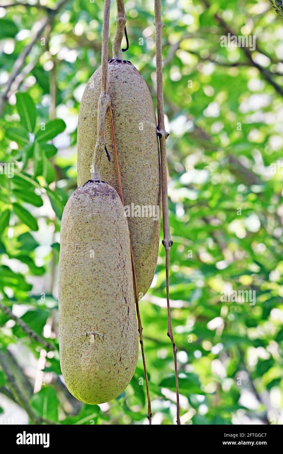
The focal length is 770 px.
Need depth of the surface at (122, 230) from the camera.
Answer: Approximately 123.1 centimeters.
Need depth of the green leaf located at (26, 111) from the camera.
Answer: Approximately 186.7 centimeters.
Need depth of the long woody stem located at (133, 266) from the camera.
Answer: Approximately 129.0 centimeters.
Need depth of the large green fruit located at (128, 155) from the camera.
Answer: Approximately 131.5 centimeters.
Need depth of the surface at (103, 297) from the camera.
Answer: Approximately 118.0 centimeters.
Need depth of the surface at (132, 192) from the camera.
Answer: Approximately 131.2 centimeters.
